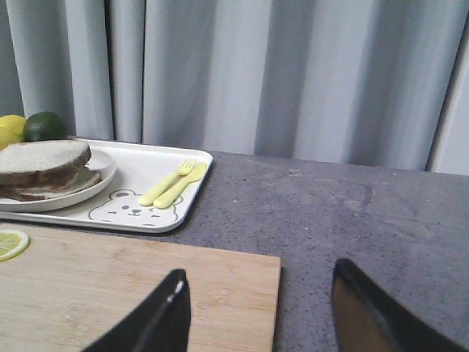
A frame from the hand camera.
The axial distance from the jaws to the wooden board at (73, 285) is 223 millimeters.
The wooden board is positioned to the gripper's left.
